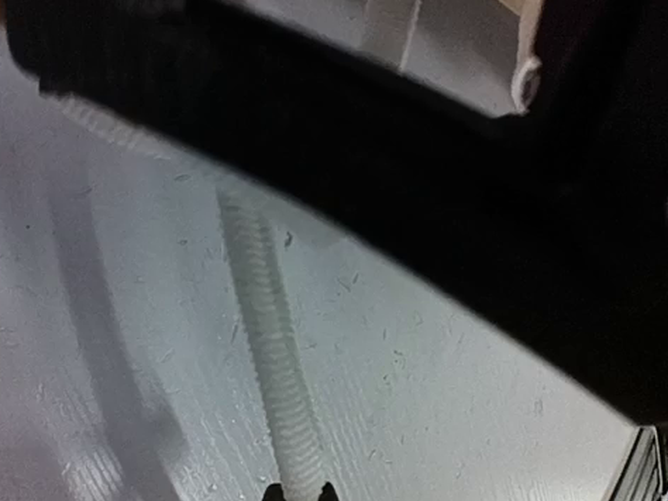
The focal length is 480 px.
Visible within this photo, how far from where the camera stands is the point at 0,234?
4.09 inches

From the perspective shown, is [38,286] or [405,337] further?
[405,337]

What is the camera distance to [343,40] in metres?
0.207

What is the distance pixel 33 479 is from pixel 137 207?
8.1 centimetres

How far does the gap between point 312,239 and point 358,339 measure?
0.040 m

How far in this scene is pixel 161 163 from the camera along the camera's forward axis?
0.139m

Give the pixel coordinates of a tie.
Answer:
(268, 335)

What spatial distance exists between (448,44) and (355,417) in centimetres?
22.3

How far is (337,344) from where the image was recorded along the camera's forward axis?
167 millimetres

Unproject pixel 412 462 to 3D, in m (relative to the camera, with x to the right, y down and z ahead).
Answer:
(0.032, 0.085, 0.179)

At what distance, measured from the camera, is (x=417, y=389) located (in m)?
0.189

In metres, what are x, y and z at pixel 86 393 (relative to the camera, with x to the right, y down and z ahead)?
(-0.064, 0.037, 0.110)

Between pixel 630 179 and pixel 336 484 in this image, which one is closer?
pixel 630 179

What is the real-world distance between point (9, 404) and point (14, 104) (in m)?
0.082

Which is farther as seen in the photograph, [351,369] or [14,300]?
[351,369]

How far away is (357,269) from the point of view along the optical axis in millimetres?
181

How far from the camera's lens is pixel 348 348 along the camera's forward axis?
170 mm

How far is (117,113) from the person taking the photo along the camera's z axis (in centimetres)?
4.1
